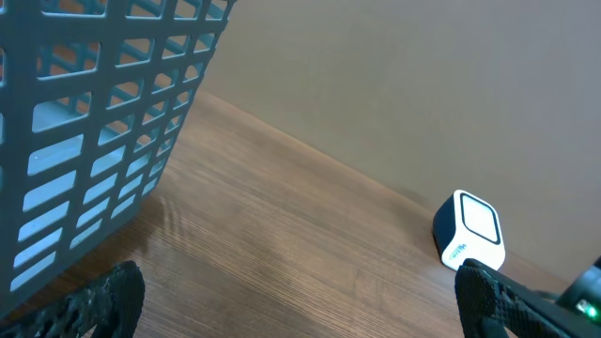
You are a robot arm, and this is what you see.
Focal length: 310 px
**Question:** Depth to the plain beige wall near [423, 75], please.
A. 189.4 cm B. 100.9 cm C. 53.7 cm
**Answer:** C

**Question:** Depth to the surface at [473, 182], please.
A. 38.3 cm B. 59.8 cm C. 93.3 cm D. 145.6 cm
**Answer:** B

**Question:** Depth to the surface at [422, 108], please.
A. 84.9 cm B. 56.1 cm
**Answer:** B

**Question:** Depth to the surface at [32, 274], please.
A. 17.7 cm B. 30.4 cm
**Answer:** A

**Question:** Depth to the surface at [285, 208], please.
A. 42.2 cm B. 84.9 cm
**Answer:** A

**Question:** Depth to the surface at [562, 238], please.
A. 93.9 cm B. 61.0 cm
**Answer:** B

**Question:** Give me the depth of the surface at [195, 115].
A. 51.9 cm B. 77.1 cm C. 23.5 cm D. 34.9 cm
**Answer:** A

